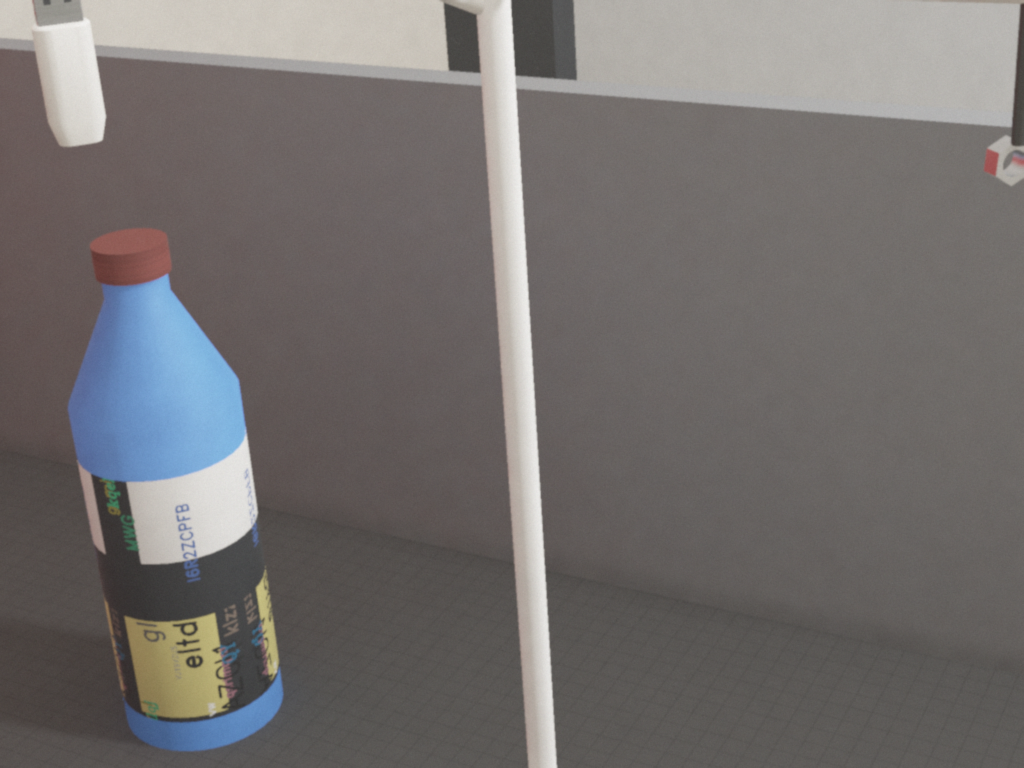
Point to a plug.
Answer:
(68,72)

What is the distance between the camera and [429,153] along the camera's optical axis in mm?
788

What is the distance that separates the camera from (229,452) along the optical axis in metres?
0.676

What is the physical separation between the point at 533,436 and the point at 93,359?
21.5cm

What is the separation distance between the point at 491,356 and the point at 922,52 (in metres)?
2.885

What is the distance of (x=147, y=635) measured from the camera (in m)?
0.692

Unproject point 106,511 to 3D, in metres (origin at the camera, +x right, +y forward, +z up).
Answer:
(-0.164, 0.672, -0.052)

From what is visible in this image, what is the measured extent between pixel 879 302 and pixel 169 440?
0.994 ft

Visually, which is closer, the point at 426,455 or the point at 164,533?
the point at 164,533

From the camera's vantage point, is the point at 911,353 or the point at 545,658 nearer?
the point at 545,658

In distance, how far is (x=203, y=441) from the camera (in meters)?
0.662

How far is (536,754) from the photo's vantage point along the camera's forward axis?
585 millimetres

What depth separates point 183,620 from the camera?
2.256 ft

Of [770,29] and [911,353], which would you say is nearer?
[911,353]

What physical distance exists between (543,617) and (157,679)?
0.217m

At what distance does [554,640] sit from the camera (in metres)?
0.775

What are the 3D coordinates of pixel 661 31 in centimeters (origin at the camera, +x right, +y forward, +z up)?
(37.4, 415.5, 88.2)

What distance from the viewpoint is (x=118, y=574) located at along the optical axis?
0.685m
